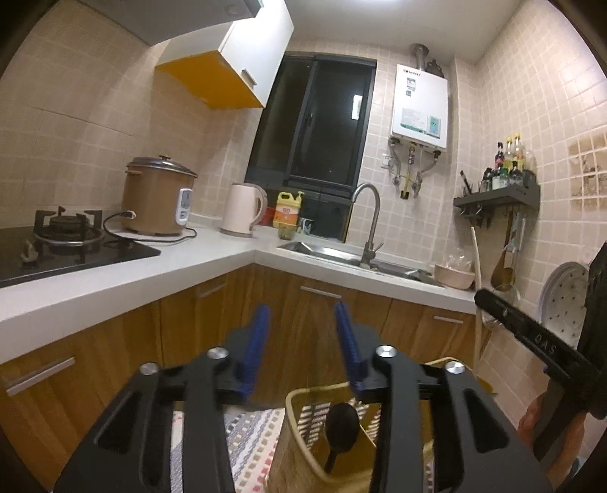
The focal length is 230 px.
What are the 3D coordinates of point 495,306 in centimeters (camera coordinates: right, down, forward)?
(16.4, 4.9, 14.5)

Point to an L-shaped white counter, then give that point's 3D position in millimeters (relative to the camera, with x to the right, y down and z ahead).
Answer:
(212,258), at (-231, 21, 551)

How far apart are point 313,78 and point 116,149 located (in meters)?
1.315

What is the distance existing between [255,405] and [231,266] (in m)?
0.732

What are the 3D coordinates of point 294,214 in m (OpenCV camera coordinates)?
(-0.058, -0.213, 1.371)

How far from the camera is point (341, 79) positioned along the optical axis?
4.153ft

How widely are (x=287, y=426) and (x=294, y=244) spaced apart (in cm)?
106.4

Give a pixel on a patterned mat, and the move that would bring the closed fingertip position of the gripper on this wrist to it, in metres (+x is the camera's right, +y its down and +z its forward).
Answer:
[250, 435], offset (-0.064, 0.189, 0.078)

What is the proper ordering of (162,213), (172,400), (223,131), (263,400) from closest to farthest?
(172,400) < (162,213) < (263,400) < (223,131)

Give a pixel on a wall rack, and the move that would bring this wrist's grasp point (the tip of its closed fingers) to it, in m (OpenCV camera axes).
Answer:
(497, 197), offset (0.713, -0.229, 0.492)

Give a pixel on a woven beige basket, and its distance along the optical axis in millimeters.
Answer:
(294,402), 124 millimeters

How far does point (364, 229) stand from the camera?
4.272ft

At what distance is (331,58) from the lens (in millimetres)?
1225

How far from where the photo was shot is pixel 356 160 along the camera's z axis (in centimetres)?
129.6

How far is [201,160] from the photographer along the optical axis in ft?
3.774

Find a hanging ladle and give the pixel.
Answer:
[502,269]

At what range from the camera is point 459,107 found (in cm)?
96.7

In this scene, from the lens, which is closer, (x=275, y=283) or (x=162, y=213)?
(x=162, y=213)

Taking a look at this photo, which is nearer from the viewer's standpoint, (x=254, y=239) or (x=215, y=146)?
(x=254, y=239)

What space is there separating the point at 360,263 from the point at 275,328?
1.747 ft

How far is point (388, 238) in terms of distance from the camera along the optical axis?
4.203ft

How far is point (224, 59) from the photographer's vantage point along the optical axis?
24.11 inches

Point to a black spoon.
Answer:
(340,419)
